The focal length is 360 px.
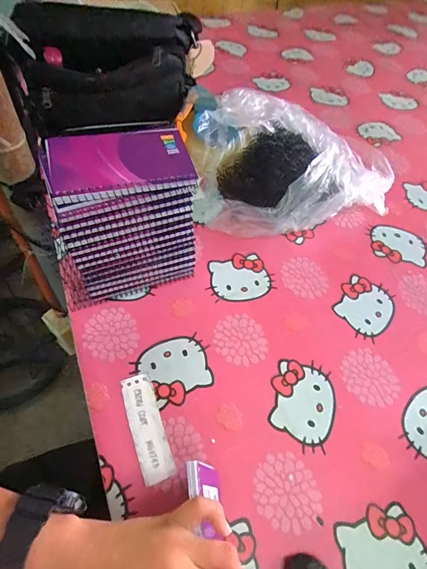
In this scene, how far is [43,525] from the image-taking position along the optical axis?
239 mm

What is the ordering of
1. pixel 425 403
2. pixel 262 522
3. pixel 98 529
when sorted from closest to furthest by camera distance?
pixel 98 529
pixel 262 522
pixel 425 403

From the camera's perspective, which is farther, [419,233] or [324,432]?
[419,233]

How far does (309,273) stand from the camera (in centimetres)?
48.7

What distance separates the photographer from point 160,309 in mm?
444

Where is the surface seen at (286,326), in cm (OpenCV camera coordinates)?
(9.0, 5.2, 44.1)

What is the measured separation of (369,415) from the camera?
0.388 meters

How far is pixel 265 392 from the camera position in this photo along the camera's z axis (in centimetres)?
39.5

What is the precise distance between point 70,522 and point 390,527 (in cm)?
28.1

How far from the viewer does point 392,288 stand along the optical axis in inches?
19.15

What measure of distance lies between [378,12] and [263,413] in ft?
3.881

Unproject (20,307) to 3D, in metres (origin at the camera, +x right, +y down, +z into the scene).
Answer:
(-0.668, 0.081, 1.247)

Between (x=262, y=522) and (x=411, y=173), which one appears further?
(x=411, y=173)

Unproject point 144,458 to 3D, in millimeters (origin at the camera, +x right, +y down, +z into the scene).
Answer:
(-68, 170, 351)

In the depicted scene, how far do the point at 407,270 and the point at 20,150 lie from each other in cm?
56.3

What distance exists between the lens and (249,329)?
1.428ft

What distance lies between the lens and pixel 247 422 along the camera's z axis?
14.76 inches

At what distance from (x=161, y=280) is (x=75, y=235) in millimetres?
135

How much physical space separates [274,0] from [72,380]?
1.323 metres

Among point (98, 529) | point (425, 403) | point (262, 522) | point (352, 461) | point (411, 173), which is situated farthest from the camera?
point (411, 173)

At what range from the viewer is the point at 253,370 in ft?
1.338

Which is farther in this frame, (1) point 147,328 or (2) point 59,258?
(1) point 147,328

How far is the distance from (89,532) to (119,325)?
21.7cm
